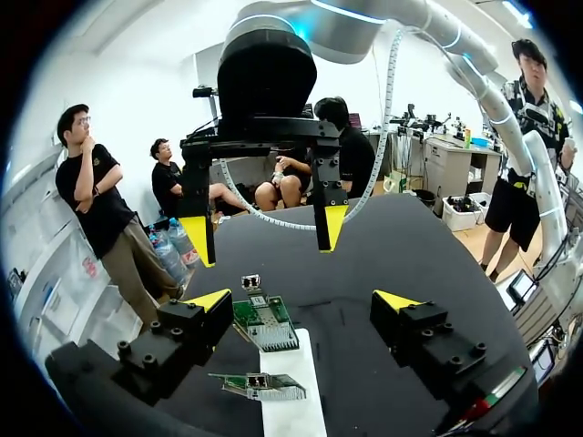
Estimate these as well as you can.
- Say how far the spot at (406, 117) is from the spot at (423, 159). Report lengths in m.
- 0.61 meters
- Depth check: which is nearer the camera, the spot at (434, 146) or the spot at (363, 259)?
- The spot at (363, 259)
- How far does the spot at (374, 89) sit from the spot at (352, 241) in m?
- 2.73 meters
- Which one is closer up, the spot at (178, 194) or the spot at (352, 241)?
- The spot at (352, 241)
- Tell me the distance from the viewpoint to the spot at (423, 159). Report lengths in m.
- 1.70 meters
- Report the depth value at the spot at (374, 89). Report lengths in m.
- 2.11 meters
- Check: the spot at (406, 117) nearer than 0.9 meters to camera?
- No
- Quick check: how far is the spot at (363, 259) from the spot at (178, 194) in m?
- 1.72 meters
